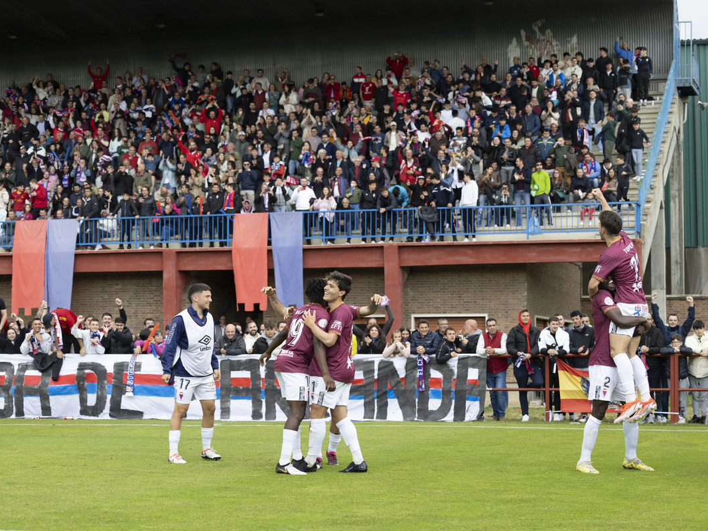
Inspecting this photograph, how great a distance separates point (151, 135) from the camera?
28.8 m

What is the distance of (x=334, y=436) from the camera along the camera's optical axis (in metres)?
9.69

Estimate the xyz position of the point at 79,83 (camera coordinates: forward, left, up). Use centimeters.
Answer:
(3615, 1082, 719)

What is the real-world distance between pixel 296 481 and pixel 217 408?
9.12 meters

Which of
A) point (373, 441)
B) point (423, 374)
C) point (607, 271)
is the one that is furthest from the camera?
point (423, 374)

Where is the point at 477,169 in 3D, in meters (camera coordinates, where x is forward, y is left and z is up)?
(24.06, -3.22, 2.50)

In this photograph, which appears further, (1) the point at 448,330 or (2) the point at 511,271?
(2) the point at 511,271

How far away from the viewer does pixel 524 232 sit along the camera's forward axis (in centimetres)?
2294

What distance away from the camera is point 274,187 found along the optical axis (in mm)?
25027

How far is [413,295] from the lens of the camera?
25081mm

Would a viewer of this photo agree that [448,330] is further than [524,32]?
No

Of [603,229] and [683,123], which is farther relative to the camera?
[683,123]

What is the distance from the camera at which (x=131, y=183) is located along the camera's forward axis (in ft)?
86.3

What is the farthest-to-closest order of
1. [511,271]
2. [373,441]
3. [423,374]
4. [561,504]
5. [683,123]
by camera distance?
[683,123]
[511,271]
[423,374]
[373,441]
[561,504]

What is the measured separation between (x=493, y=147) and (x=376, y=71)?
7.14 metres

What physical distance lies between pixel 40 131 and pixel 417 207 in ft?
45.1

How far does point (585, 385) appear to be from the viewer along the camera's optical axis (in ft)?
54.2

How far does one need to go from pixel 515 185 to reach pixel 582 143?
2.57 meters

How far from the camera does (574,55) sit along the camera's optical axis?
97.5 feet

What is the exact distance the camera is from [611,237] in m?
8.91

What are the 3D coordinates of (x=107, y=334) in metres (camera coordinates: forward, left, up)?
(19.02, 5.13, -1.44)

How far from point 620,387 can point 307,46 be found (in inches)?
1070

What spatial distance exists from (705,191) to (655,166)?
1133cm
